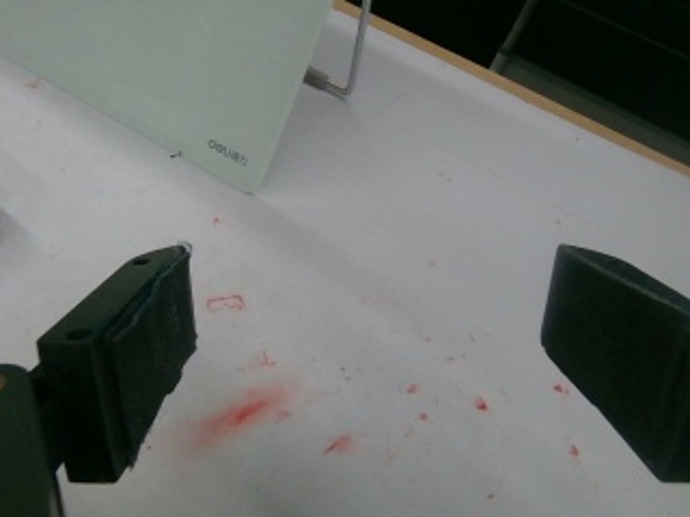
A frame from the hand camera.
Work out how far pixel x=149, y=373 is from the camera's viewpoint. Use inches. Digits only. 3.0
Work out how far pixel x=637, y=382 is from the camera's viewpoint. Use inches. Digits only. 3.0
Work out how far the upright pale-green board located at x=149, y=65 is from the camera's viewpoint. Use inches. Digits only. 8.7
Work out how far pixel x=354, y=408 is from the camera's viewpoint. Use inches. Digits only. 6.5
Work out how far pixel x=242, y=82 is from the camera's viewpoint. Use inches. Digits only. 8.3
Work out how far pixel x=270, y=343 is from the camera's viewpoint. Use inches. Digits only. 6.8
